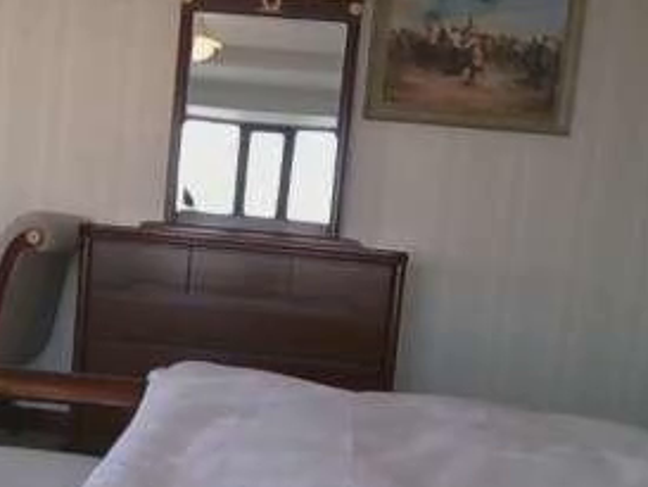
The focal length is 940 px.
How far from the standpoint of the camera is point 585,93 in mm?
3810

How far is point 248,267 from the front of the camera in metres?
3.298

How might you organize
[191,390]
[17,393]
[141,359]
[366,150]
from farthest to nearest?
1. [366,150]
2. [141,359]
3. [17,393]
4. [191,390]

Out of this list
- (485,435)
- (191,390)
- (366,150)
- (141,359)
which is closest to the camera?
(485,435)

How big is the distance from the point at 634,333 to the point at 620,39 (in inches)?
45.16

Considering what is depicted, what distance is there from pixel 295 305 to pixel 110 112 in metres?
1.150

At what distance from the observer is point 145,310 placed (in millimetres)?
3285

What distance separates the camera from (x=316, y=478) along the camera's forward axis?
3.426ft

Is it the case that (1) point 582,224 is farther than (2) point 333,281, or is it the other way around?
(1) point 582,224

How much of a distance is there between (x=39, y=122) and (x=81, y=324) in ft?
3.108

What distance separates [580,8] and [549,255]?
37.50 inches

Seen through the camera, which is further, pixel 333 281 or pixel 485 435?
pixel 333 281

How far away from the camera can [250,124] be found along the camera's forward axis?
374.4 cm

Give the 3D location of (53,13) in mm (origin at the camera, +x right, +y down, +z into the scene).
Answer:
(-1078, -909, 3753)

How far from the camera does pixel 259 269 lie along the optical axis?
10.822 feet

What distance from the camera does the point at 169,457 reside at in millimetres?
1140

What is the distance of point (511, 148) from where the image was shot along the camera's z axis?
380.4 centimetres

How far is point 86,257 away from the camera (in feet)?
10.770

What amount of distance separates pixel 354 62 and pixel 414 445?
266.4 centimetres

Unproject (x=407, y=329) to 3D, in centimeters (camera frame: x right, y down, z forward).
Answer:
(32.9, 34.9, 379.2)

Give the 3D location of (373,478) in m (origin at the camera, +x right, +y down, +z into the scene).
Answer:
(0.057, 0.269, 1.056)

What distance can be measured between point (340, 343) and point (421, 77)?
114.9 cm

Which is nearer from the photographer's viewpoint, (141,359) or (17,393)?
(17,393)
